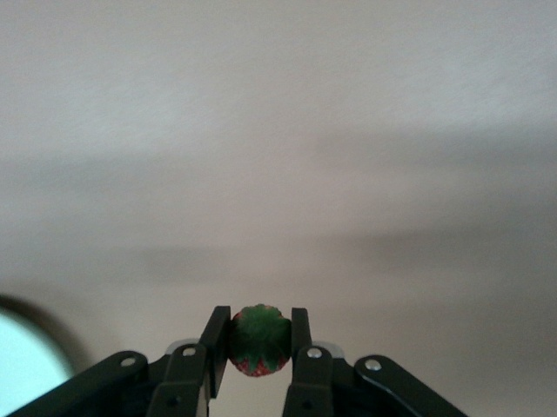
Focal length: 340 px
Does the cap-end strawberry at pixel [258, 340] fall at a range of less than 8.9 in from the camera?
yes
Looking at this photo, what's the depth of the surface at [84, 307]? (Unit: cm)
32.4 cm
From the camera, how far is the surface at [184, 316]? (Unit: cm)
32.1 cm
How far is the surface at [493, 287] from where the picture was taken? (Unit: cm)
29.7 cm
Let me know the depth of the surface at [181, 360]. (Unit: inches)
4.4 in
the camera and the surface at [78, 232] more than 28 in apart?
no
